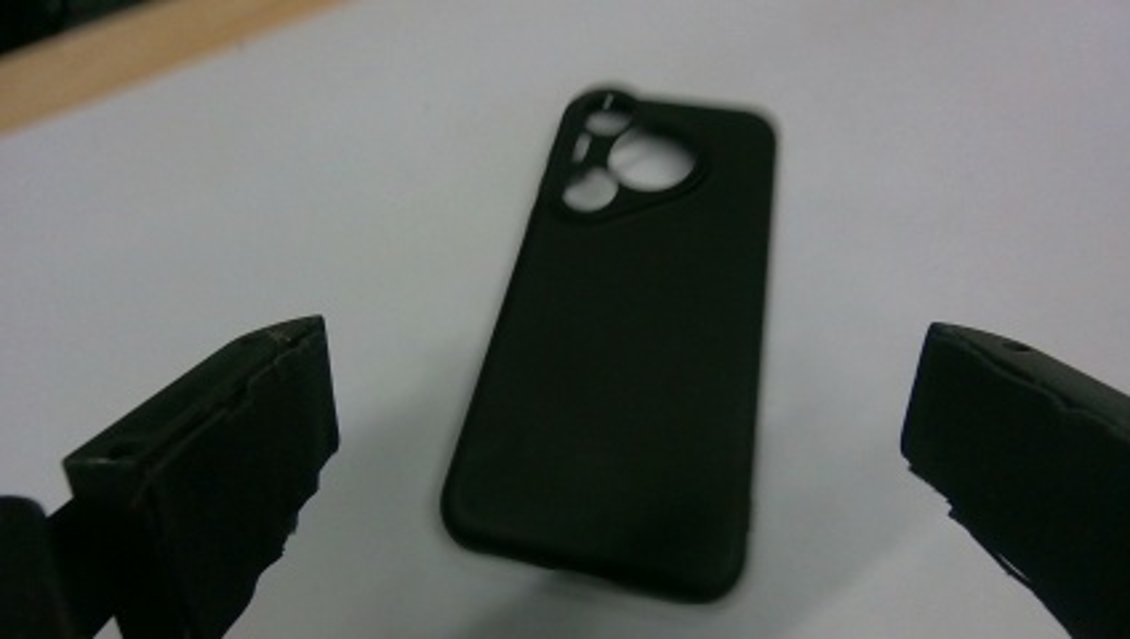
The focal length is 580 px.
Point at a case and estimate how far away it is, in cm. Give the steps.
Pixel: (627, 347)
Endpoints: (501, 302), (757, 366)
Size in pixels = sqrt((757 - 501)^2 + (366 - 302)^2) = 264 px
Real size: about 7.6 cm
Distance from the camera = focal length * real size / size in pixels = 580 * 7.6 / 264 = 16.7 cm
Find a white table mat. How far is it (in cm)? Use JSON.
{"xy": [934, 161], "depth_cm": 20.2}
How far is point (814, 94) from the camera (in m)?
0.221
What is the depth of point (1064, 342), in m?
0.167
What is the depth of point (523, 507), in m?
0.144
